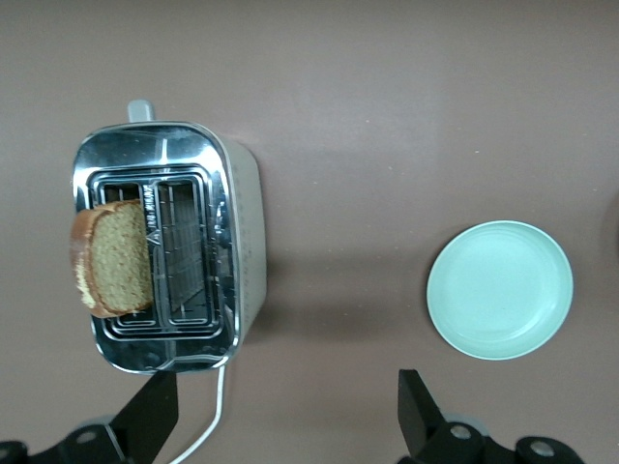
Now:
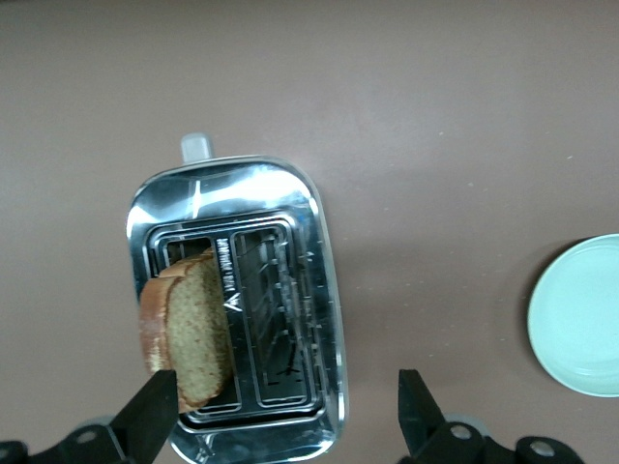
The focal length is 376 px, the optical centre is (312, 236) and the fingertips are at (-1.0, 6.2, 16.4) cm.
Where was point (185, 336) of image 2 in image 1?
[109, 257]
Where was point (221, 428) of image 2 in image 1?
[138, 338]
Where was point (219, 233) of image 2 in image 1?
[145, 180]
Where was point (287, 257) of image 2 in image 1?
[199, 205]
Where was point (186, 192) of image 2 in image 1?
[121, 145]
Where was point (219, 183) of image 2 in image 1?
[147, 140]
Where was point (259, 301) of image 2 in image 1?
[183, 242]
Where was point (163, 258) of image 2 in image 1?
[100, 197]
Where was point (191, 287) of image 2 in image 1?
[119, 221]
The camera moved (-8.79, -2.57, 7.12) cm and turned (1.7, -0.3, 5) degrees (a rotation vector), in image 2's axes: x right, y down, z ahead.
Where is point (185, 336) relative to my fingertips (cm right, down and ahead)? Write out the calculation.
In image 1: (109, 257)
Lens distortion: small
Corrected for the turn = (109, 257) rotated by (-1.7, 0.3, -5) degrees = (114, 286)
Disparity in x = 114 - 185 = -71 px
Pixels from centre = 114 - 312 = -198 px
Depth = (focal length × move right - pixels from centre × move ahead) / disparity = (376 × (-8.79) - (-198) × 7.12) / (-71) = (-3305.04 - (-1409.76)) / (-71) = -1895.28 / (-71) = 26.7 cm
Right of the camera = (x - centre x) × depth / focal length = (185 - 312) × 26.7 / 376 = -9.0 cm
Down from the camera = (y - centre y) × depth / focal length = (336 - 236) × 26.7 / 376 = 7.1 cm
Offset = (right, down, depth) - fingertips = (-9.0, 7.1, 26.7) - (-1.0, 6.2, 16.4) = (-8.0, 0.9, 10.3) cm
Would closing now pinch that exact spot? no
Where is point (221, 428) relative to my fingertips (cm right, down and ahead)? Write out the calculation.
In image 1: (138, 338)
Lens distortion: small
Corrected for the turn = (138, 338) rotated by (-1.7, 0.3, -5) degrees = (149, 365)
Disparity in x = 149 - 221 = -72 px
Pixels from centre = 149 - 312 = -163 px
Depth = (focal length × move right - pixels from centre × move ahead) / disparity = (376 × (-8.79) - (-163) × 7.12) / (-72) = (-3305.04 - (-1160.56)) / (-72) = -2144.48 / (-72) = 29.8 cm
Right of the camera ≈ -7.4 cm
Down from the camera ≈ 15.4 cm
Offset = (right, down, depth) - fingertips = (-7.4, 15.4, 29.8) - (-1.0, 6.2, 16.4) = (-6.4, 9.2, 13.4) cm
Would closing now pinch that exact spot? no
